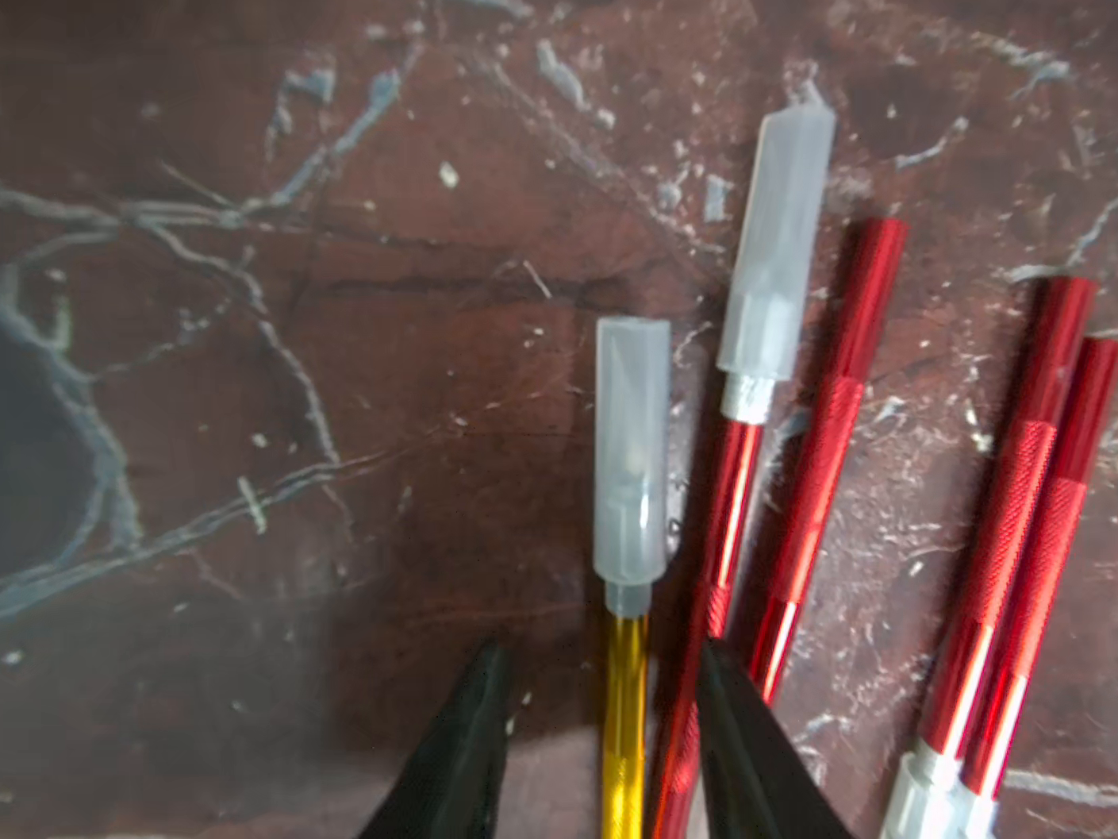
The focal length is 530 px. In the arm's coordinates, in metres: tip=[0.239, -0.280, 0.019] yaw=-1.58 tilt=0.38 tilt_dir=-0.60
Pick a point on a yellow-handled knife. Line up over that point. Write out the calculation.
Yellow-handled knife: at (623, 710)
Spot straight below the gripper: (589, 641)
Offset right in the image ≈ 0.004 m
Offset up in the image ≈ -0.009 m
Image right, in the arm's axes = (cos(yaw), sin(yaw)) = (cos(-1.58), sin(-1.58)) = (-0.009, -1.000)
Image up, in the arm's axes = (-sin(yaw), cos(yaw)) = (1.000, -0.009)
Move = offset right · image right + offset up · image up = 0.004 · (-0.009, -1.000) + (-0.009) · (1.000, -0.009) = (-0.009, -0.004) m
Target = tip + move = (0.239, -0.280) + (-0.009, -0.004) = (0.230, -0.284) m
Distance to move = √((-0.009)² + (-0.004)²) = 0.010 m
Lined up before the move (within 0.02 m)? 0.010 < 0.02, so yes
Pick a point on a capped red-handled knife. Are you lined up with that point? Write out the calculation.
Capped red-handled knife: at (733, 506)
Spot straight below the gripper: (589, 641)
Offset right in the image ≈ 0.024 m
Offset up in the image ≈ 0.026 m
Image right, in the arm's axes = (cos(yaw), sin(yaw)) = (cos(-1.58), sin(-1.58)) = (-0.009, -1.000)
Image up, in the arm's axes = (-sin(yaw), cos(yaw)) = (1.000, -0.009)
Move = offset right · image right + offset up · image up = 0.024 · (-0.009, -1.000) + 0.026 · (1.000, -0.009) = (0.026, -0.024) m
Target = tip + move = (0.239, -0.280) + (0.026, -0.024) = (0.265, -0.304) m
Distance to move = √(0.026² + (-0.024)²) = 0.035 m
Lined up (within 0.02 m)? 0.035 ≥ 0.02, so no
